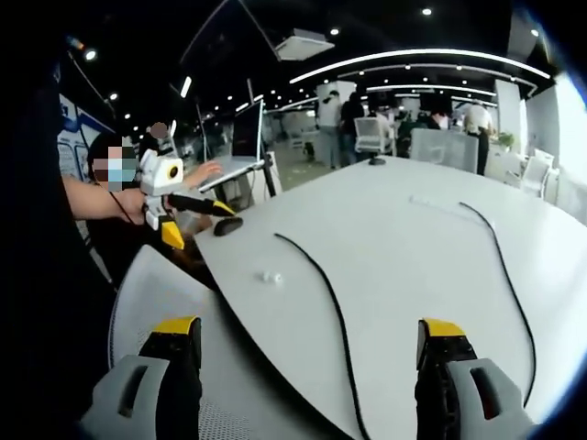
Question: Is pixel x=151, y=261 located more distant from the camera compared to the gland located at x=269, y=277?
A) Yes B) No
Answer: B)

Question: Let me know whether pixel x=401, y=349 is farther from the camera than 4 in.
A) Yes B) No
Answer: A)

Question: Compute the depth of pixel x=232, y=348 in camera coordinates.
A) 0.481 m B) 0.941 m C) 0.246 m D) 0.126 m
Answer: C)

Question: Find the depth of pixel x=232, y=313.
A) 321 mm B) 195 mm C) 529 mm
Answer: A)

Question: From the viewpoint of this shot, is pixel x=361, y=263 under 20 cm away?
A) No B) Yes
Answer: A)

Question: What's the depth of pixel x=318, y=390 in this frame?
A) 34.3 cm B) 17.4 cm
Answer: B)

